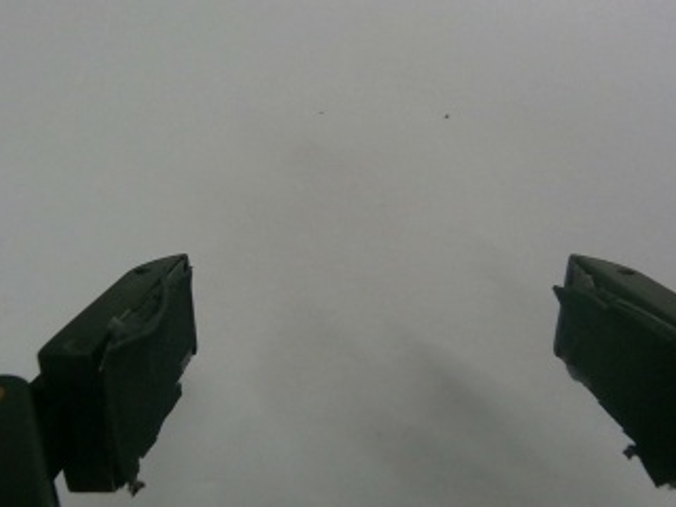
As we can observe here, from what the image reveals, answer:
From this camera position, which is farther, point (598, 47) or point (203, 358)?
point (598, 47)

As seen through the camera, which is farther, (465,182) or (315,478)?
(465,182)

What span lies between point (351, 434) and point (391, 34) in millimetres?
170

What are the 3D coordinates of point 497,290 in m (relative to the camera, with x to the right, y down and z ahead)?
(0.050, 0.012, 0.143)

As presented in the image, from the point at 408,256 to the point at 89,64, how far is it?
14.5cm

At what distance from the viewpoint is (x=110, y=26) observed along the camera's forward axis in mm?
190

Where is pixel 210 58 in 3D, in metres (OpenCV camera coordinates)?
(-0.052, -0.079, 0.185)

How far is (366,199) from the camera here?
156mm

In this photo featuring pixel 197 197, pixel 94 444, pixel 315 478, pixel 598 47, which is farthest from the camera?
pixel 598 47

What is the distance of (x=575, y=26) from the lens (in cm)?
22.3

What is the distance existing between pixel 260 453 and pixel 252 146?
0.102 meters

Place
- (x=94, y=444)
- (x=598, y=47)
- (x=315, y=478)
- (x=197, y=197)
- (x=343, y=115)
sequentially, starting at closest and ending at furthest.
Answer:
(x=94, y=444)
(x=315, y=478)
(x=197, y=197)
(x=343, y=115)
(x=598, y=47)

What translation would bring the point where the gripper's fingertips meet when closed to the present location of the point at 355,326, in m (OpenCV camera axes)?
(-0.003, 0.015, 0.020)

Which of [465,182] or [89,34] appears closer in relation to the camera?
[465,182]

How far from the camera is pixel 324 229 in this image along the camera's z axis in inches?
5.85

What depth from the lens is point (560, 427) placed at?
0.405ft

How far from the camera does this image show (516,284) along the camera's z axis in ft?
0.475

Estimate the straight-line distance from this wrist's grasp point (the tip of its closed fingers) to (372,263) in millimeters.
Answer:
32

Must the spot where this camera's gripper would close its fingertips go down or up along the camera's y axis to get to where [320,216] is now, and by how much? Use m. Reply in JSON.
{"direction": "up", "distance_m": 0.019}

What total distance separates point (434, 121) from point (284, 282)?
90mm

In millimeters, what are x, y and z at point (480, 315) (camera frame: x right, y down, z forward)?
(43, 19, 138)

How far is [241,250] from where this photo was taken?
0.142 meters

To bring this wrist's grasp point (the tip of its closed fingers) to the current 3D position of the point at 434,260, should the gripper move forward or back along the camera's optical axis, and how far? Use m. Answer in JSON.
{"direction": "forward", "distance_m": 0.034}

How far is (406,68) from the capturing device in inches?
7.61

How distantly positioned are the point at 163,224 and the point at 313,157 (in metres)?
0.056

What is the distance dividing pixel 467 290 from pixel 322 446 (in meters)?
0.064

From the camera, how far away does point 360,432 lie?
4.65 inches
